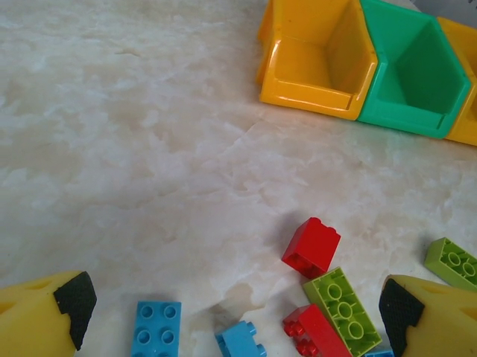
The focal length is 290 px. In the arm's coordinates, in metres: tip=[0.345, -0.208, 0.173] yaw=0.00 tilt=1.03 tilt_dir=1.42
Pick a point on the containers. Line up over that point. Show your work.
Containers: pixel (402, 123)
Where the gripper would land: (183, 330)
Gap right in the picture ~ 0.240 m
Gap up in the picture ~ 0.231 m
Picture right, in the arm's axes = (cos(yaw), sin(yaw)) = (cos(0.00), sin(0.00)) = (1.000, 0.000)
Picture up, in the arm's axes = (-sin(yaw), cos(yaw)) = (0.000, 1.000)
Move = gap right * picture right + gap up * picture up = 0.240 * (1.000, 0.000) + 0.231 * (0.000, 1.000) = (0.240, 0.231) m
New position = tip + move = (0.345, -0.208) + (0.240, 0.231) = (0.585, 0.023) m
Distance to move = sqrt(0.240**2 + 0.231**2) = 0.333 m
Lined up before moving (within 0.02 m)? 0.333 >= 0.02, so no
